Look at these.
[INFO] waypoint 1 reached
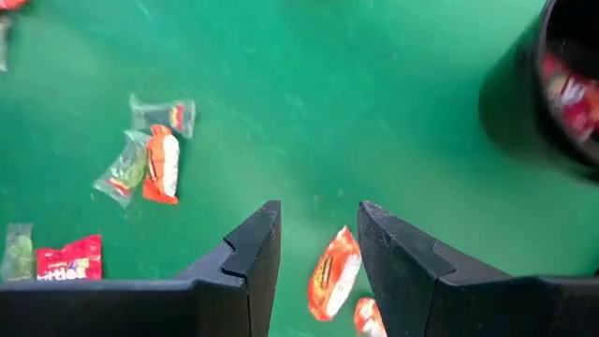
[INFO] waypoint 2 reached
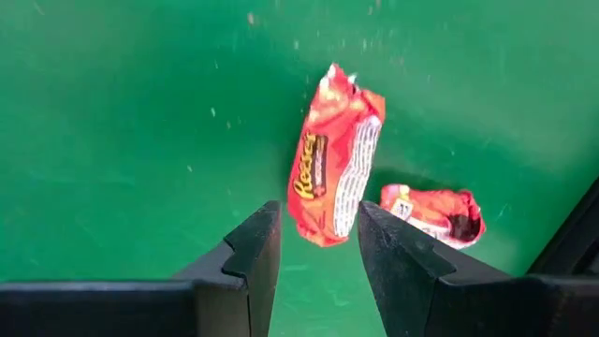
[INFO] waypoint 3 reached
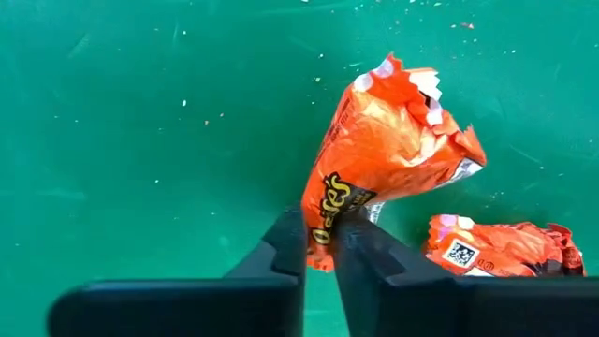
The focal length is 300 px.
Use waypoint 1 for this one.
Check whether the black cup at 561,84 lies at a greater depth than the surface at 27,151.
no
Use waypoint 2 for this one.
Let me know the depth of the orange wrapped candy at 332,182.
134 millimetres
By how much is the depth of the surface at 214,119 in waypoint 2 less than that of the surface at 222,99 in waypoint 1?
173 millimetres
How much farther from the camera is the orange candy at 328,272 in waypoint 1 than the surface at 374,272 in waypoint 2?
183 millimetres
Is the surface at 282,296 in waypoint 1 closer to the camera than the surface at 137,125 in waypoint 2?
no
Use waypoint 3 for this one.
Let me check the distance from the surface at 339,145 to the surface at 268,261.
36 millimetres
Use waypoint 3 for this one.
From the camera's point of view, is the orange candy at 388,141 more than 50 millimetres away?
yes
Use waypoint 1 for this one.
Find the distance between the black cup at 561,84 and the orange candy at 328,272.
245 millimetres
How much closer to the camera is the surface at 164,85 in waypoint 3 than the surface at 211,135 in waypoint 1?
224 millimetres
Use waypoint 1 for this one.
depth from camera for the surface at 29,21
352 millimetres
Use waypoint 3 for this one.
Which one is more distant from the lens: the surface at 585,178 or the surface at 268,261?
the surface at 585,178
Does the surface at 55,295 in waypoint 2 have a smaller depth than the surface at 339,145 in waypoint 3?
yes
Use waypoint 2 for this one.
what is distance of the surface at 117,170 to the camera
138 millimetres
